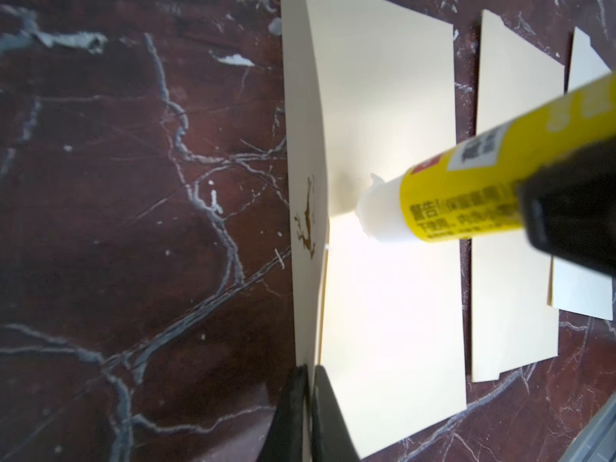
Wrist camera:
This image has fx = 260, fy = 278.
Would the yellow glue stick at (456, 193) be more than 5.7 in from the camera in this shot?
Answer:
No
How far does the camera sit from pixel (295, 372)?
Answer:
90 mm
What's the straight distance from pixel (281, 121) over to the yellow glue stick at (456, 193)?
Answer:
78 mm
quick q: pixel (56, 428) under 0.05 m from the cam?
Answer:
No
